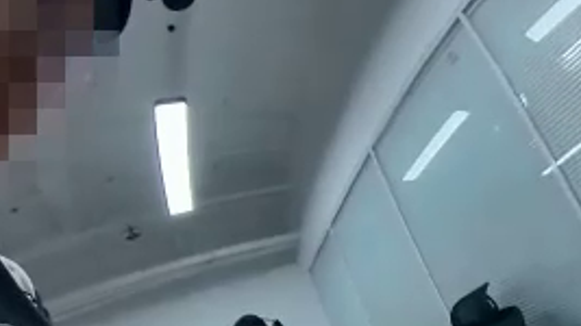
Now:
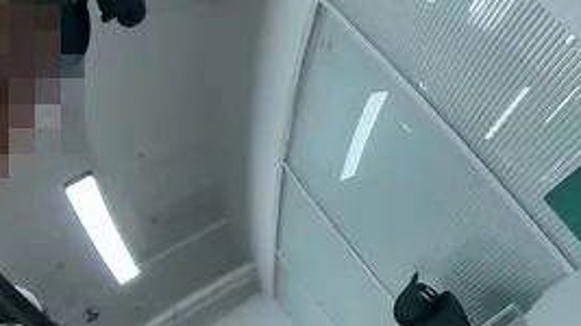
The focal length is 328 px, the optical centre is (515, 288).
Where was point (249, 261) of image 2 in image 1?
[295, 231]
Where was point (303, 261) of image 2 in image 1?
[356, 245]
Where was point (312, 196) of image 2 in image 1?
[390, 186]
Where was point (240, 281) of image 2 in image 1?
[280, 247]
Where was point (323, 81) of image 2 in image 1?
[437, 87]
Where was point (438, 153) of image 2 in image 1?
[535, 182]
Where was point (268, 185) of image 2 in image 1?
[344, 165]
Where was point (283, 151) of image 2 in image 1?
[373, 138]
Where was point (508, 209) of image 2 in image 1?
out of view
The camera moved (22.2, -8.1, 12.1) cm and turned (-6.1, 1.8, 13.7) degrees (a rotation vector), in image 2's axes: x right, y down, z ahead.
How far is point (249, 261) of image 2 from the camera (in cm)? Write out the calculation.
Match in image 1: (295, 231)
Lens distortion: too large to triangulate
Depth by eye ≈ 326.1 cm
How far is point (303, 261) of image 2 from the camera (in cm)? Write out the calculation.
Match in image 1: (356, 245)
Lens distortion: too large to triangulate
Depth by eye ≈ 243.4 cm
